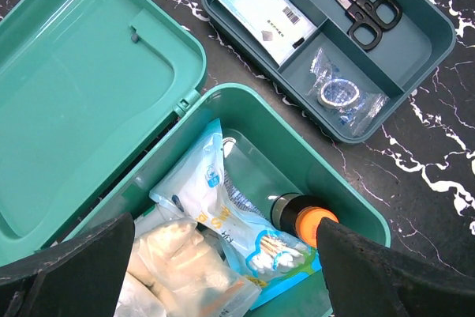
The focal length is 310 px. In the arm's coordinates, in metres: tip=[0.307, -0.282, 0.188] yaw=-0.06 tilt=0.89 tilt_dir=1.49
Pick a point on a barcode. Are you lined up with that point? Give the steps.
Barcode: pixel (288, 12)
Where the gripper would land if lowered vertically: (221, 207)
Gap right in the picture ≈ 0.067 m
Gap up in the picture ≈ 0.195 m
Picture right, in the arm's axes = (cos(yaw), sin(yaw)) = (cos(-0.06), sin(-0.06)) = (0.998, -0.060)
Picture up, in the arm's axes = (-sin(yaw), cos(yaw)) = (0.060, 0.998)
Move = gap right × picture right + gap up × picture up = 0.067 × (0.998, -0.060) + 0.195 × (0.060, 0.998) = (0.079, 0.191) m
Goal = tip + move = (0.307, -0.282) + (0.079, 0.191) = (0.386, -0.091) m
Distance to move = √(0.079² + 0.191²) = 0.207 m
Lined up (within 0.02 m)? 0.207 ≥ 0.02, so no
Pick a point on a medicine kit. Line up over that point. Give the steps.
Medicine kit: pixel (91, 73)
Where the gripper would land if lowered vertically: (221, 207)
Gap right in the picture ≈ -0.103 m
Gap up in the picture ≈ 0.106 m
Picture right, in the arm's axes = (cos(yaw), sin(yaw)) = (cos(-0.06), sin(-0.06)) = (0.998, -0.060)
Picture up, in the arm's axes = (-sin(yaw), cos(yaw)) = (0.060, 0.998)
Move = gap right × picture right + gap up × picture up = -0.103 × (0.998, -0.060) + 0.106 × (0.060, 0.998) = (-0.096, 0.112) m
Goal = tip + move = (0.307, -0.282) + (-0.096, 0.112) = (0.211, -0.170) m
Distance to move = √((-0.096)² + 0.112²) = 0.148 m
Lined up before moving (within 0.02 m)? 0.148 ≥ 0.02, so no
